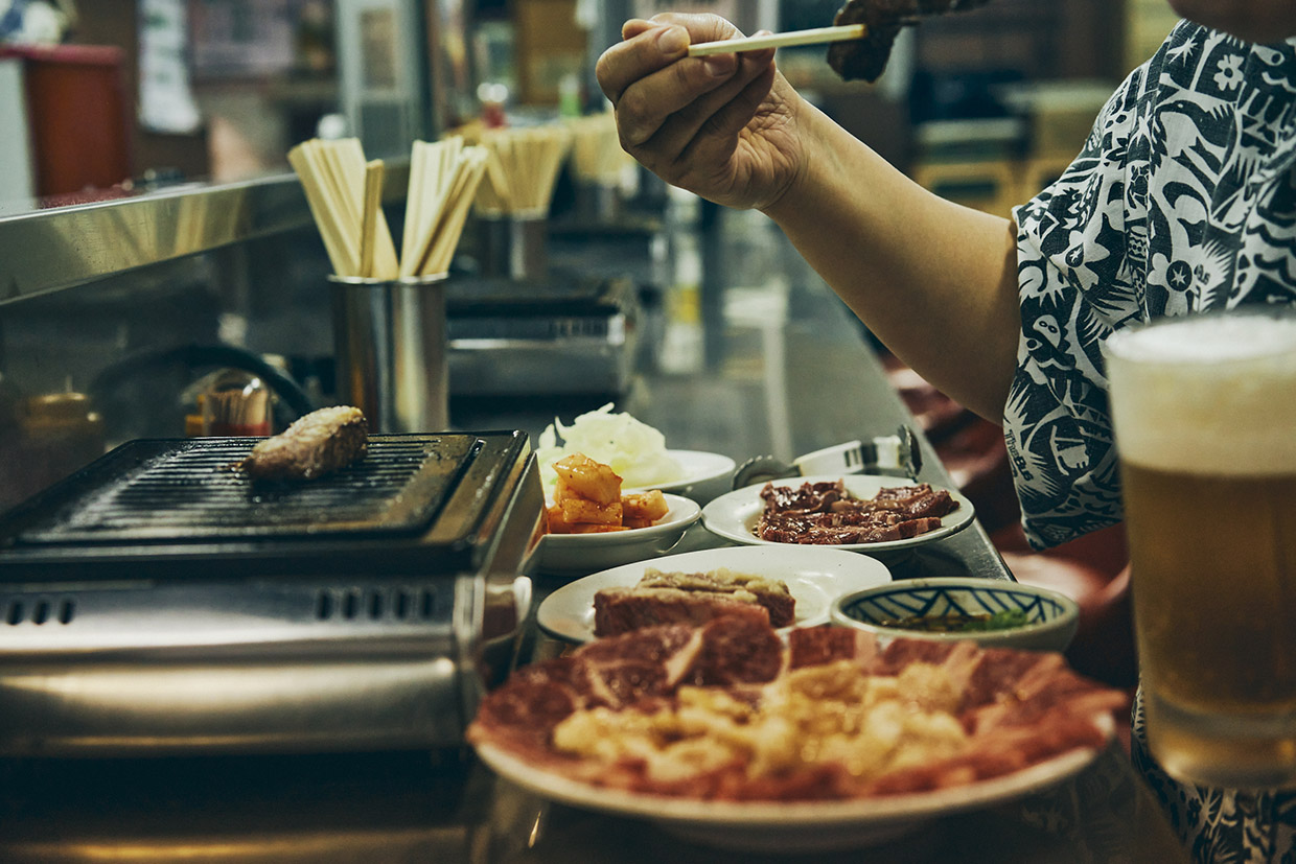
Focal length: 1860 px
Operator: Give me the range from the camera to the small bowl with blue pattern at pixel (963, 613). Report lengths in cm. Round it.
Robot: approximately 85 cm
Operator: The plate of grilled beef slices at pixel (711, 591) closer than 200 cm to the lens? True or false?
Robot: true
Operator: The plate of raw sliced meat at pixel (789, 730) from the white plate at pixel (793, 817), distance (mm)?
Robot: approximately 44 mm
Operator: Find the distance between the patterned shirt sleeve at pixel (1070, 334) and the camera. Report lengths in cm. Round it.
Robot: approximately 105 cm
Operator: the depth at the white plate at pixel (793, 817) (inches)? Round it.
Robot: approximately 26 in
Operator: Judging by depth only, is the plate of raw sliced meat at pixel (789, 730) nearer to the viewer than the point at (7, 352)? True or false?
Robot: true
